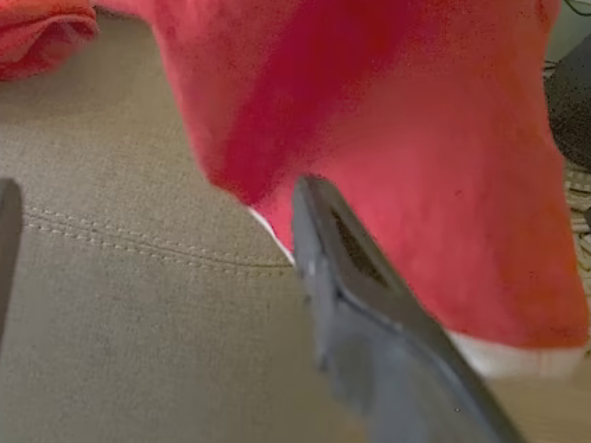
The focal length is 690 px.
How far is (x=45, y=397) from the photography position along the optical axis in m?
0.394

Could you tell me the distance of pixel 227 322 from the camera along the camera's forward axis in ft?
1.230

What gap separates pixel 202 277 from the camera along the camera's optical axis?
36.6 centimetres

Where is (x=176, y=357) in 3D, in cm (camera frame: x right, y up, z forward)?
(-6.6, -7.3, 37.9)

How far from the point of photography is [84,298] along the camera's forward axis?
360 millimetres

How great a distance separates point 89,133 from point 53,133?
0.020 meters

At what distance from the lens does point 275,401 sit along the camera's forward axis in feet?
1.344

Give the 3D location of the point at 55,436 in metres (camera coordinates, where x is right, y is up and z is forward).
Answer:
(-0.144, -0.129, 0.413)

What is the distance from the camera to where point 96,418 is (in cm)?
40.2

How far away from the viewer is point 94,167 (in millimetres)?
362

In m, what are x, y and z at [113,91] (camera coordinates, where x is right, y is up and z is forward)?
(-0.111, 0.079, 0.401)

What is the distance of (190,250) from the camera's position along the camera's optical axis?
0.364 m

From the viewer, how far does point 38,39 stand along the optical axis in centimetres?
35.7
